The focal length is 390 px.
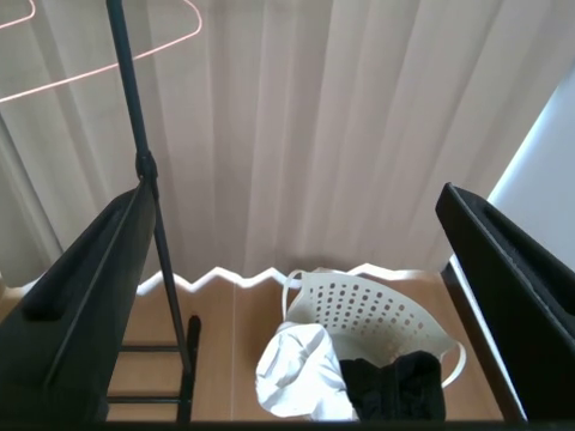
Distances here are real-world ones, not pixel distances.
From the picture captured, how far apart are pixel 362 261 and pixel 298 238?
11.73 inches

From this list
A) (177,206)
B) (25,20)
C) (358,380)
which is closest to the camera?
(25,20)

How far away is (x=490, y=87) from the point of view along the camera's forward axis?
3.344 ft

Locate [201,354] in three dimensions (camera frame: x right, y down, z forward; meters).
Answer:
(-0.284, 0.462, 1.271)

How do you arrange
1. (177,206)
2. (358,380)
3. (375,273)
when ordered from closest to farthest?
(358,380) < (177,206) < (375,273)

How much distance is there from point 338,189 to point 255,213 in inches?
10.78

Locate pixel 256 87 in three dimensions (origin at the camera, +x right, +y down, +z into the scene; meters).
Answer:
(-0.076, -0.314, 0.958)

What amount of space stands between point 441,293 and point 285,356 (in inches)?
34.02

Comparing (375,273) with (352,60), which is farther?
(375,273)

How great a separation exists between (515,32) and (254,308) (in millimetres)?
1120

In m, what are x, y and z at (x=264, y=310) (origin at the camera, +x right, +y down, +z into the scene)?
(-0.087, 0.349, 1.419)

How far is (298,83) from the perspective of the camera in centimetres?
97.1

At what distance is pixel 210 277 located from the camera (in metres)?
1.498

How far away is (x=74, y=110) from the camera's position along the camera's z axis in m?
0.951

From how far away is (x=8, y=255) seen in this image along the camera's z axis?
4.134 ft

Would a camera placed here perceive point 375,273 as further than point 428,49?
Yes

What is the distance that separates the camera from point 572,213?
1007 mm

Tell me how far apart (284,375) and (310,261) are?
0.577m

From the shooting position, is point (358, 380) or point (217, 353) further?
point (217, 353)

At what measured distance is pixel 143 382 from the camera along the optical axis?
1.186 m

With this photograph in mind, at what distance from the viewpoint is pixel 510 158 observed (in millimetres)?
1191

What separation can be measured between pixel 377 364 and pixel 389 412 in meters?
0.431

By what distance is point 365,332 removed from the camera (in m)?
1.288
